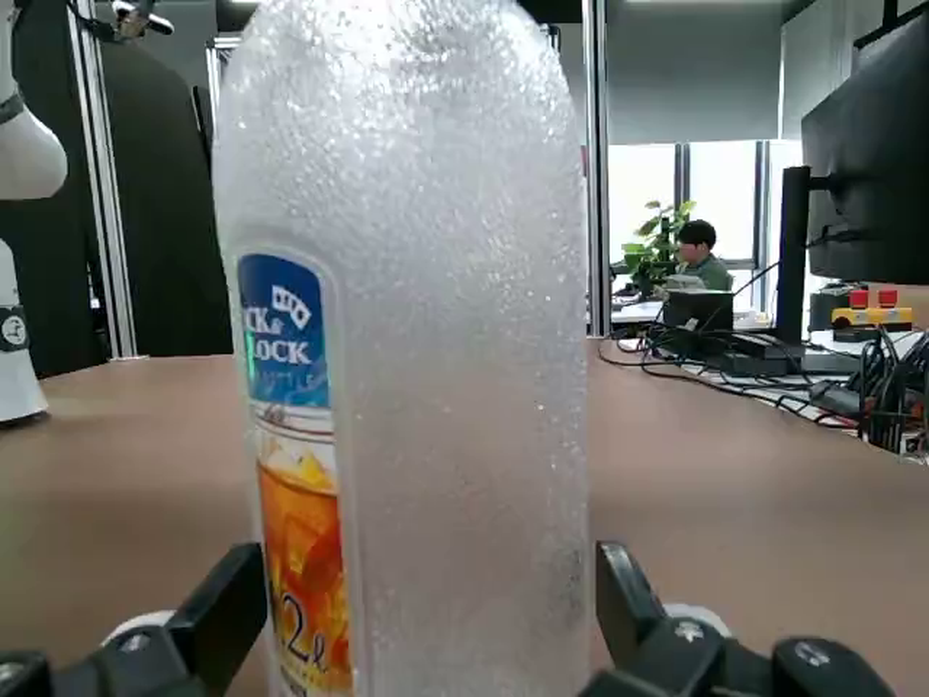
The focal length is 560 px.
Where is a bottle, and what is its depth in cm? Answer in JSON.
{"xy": [450, 363], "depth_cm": 11.5}
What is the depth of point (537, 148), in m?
0.115
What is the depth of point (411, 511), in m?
0.119
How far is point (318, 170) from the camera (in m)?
0.106
